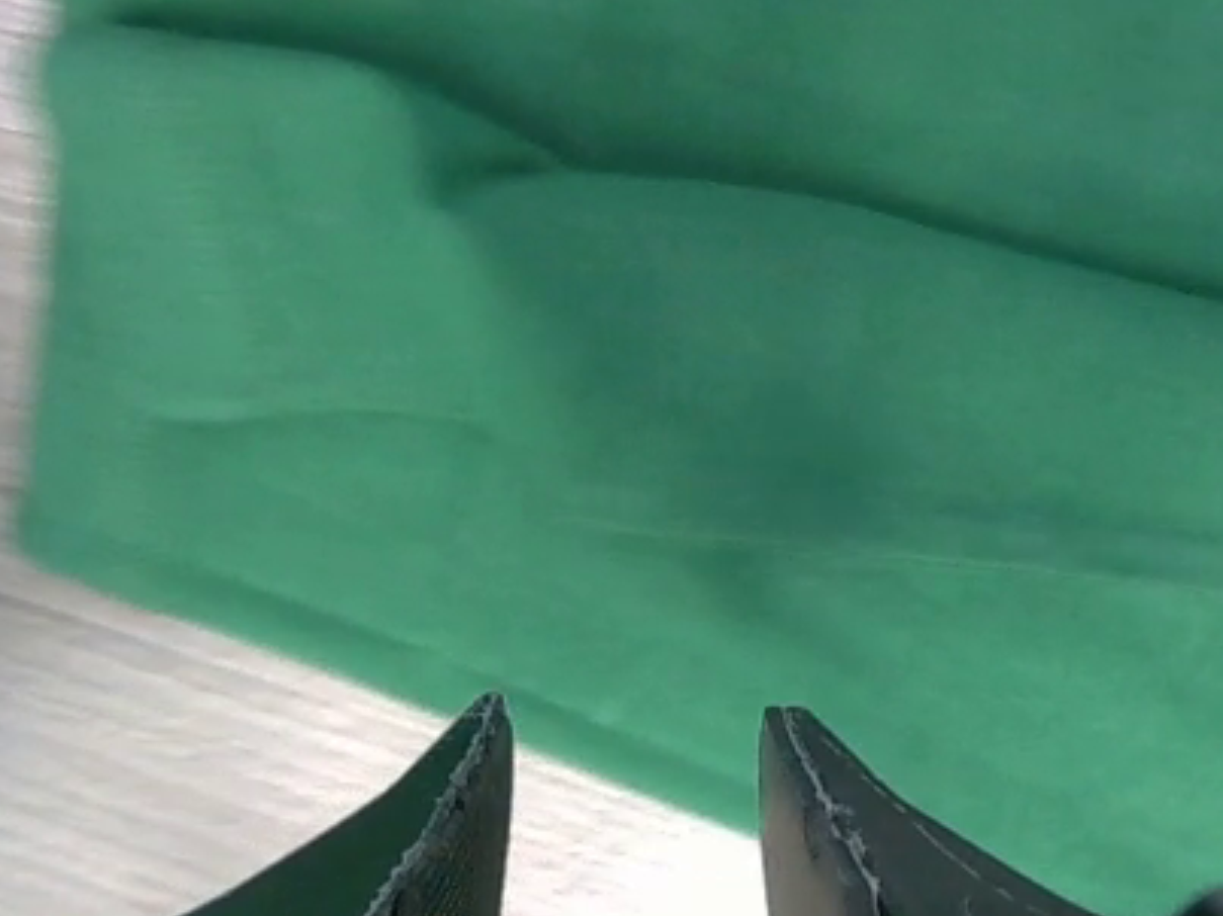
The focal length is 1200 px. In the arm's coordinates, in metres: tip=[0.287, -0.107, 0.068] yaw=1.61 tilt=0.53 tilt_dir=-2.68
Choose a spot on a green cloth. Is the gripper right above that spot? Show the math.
Green cloth: at (1021, 313)
Going straight down, the gripper lands at: (725, 560)
Error right in the image ≈ 0.044 m
Error up in the image ≈ 0.043 m
Image right, in the arm's axes = (cos(yaw), sin(yaw)) = (cos(1.61), sin(1.61)) = (-0.039, 0.999)
Image up, in the arm's axes = (-sin(yaw), cos(yaw)) = (-0.999, -0.039)
Move = error right × image right + error up × image up = 0.044 × (-0.039, 0.999) + 0.043 × (-0.999, -0.039) = (-0.045, 0.042) m
New position = tip + move = (0.287, -0.107) + (-0.045, 0.042) = (0.242, -0.065) m
Length of the move = √((-0.045)² + 0.042²) = 0.062 m
Lined up (within 0.02 m)? 0.062 ≥ 0.02, so no
